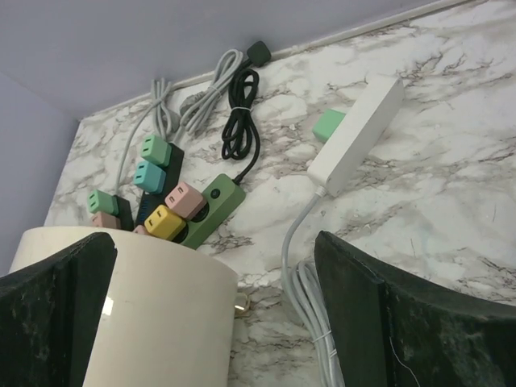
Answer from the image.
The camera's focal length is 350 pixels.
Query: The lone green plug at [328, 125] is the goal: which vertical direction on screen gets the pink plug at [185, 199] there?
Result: up
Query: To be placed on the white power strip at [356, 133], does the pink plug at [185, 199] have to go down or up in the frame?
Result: up
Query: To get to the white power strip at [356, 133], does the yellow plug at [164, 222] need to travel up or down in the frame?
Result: up
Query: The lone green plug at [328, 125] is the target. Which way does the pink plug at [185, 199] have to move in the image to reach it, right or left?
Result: right
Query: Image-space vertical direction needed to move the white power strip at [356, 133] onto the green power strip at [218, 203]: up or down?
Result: down
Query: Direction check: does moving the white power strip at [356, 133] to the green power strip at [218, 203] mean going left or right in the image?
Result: left
